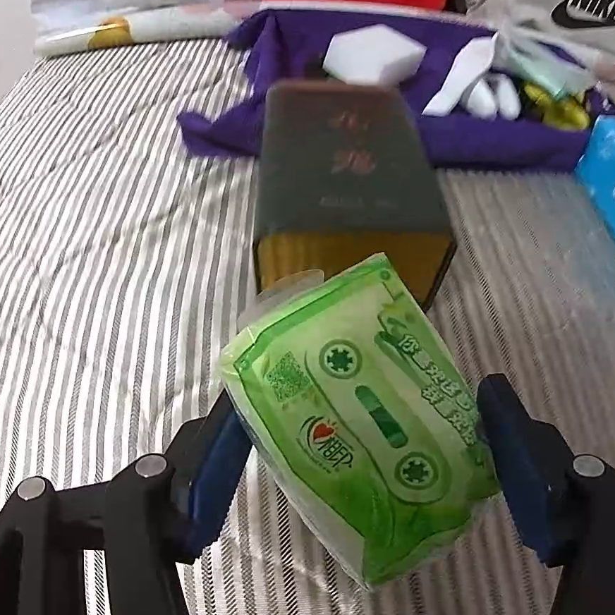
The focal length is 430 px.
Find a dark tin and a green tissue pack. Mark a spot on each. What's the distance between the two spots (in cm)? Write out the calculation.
Dark tin: at (352, 175), depth ≈ 17.5 cm
Green tissue pack: at (366, 415), depth ≈ 9.4 cm
Offset across the image ≈ 7.2 cm
Depth offset = 17.5 − 9.4 = 8.1 cm
Straight-line distance = √(offset across the image² + depth offset²) = √(7.2² + 8.1²) = 10.8 cm
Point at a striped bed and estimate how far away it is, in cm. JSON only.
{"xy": [45, 232], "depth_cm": 21.2}
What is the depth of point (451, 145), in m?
0.273
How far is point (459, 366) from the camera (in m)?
0.199
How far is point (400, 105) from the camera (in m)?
0.224
